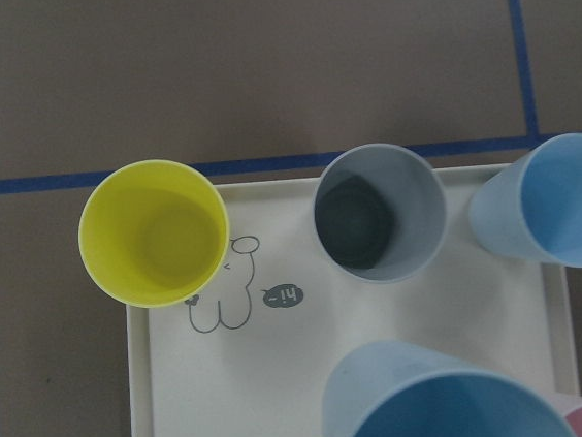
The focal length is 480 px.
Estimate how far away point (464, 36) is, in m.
0.373
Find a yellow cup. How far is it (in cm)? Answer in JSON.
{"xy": [154, 222], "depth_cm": 32.5}
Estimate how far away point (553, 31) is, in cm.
38.2
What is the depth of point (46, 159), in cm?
33.1
